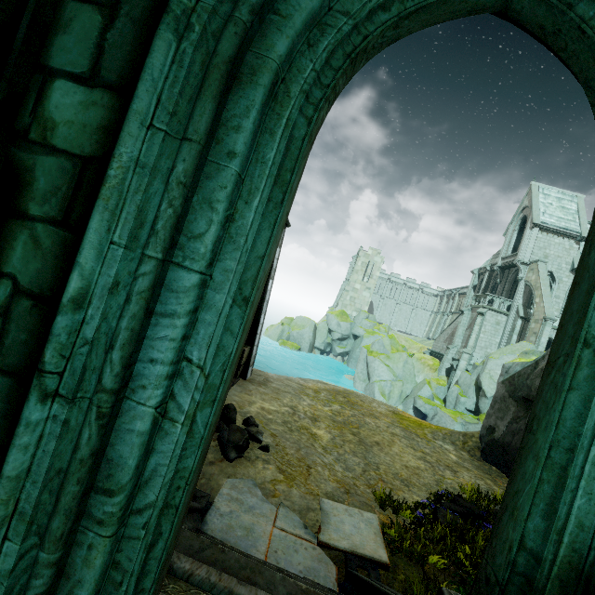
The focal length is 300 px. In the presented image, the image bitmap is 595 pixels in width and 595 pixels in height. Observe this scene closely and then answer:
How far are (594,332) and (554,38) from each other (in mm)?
1288

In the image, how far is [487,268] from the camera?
125 feet

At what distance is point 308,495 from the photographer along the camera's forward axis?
5.27 metres

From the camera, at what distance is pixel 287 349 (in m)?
47.8

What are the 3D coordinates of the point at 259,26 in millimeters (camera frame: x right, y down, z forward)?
(-148, -1063, 1167)

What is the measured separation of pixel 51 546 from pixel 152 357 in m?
0.69

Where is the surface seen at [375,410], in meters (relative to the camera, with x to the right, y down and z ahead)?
(3.23, 4.70, 12.38)

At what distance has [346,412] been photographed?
1068 centimetres

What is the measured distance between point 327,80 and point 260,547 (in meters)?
4.99

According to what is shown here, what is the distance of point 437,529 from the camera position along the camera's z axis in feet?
17.9

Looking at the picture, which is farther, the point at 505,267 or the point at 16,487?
the point at 505,267

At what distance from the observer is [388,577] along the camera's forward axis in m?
4.06

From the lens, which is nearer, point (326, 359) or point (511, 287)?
point (511, 287)

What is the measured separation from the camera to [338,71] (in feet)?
4.28

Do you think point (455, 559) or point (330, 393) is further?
point (330, 393)

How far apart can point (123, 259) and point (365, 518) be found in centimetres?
579

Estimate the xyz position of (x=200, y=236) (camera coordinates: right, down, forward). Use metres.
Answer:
(-0.38, -0.24, 1.16)

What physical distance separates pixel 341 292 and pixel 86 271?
60421mm

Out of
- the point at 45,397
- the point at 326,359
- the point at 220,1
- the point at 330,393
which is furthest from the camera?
the point at 326,359

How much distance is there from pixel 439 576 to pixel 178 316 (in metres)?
5.80

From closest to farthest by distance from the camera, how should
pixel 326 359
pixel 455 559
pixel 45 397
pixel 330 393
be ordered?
pixel 45 397 → pixel 455 559 → pixel 330 393 → pixel 326 359

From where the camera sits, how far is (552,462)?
3.76ft

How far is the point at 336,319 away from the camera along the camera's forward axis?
52156mm
